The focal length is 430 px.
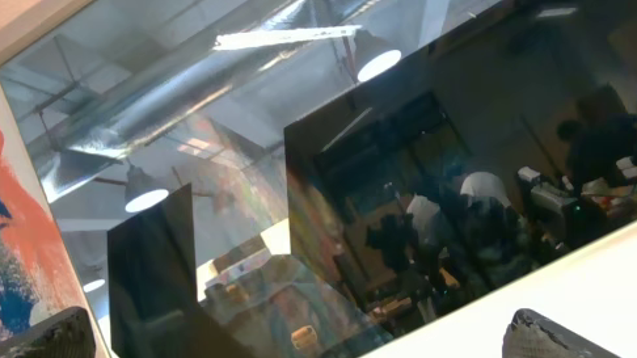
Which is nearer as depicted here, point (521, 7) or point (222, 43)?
point (521, 7)

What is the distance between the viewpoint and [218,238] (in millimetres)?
814

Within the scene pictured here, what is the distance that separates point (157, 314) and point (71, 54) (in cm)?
59.5

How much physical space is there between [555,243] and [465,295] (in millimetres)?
171

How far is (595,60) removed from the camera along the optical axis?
0.738 meters

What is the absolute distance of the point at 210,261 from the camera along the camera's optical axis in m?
0.812

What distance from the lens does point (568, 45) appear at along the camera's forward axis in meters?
0.745

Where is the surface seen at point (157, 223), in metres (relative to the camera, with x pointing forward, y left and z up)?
(0.836, 0.323, -0.089)

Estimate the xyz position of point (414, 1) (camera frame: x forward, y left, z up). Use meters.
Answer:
(0.794, -0.176, 0.326)

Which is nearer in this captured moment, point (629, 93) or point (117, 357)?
point (629, 93)

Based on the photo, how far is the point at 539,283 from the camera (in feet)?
2.344

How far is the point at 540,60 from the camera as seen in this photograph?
75.0 centimetres

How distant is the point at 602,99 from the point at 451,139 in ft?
0.822

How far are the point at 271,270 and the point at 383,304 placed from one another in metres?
0.211

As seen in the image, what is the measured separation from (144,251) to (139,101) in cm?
31.0

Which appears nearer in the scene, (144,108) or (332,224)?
(332,224)

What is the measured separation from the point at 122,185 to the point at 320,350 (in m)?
0.512

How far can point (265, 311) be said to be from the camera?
2.588ft

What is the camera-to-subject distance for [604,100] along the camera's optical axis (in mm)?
733

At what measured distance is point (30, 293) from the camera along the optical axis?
0.718m

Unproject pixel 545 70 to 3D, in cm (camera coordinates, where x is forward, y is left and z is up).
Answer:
(74.8, -38.8, 18.6)
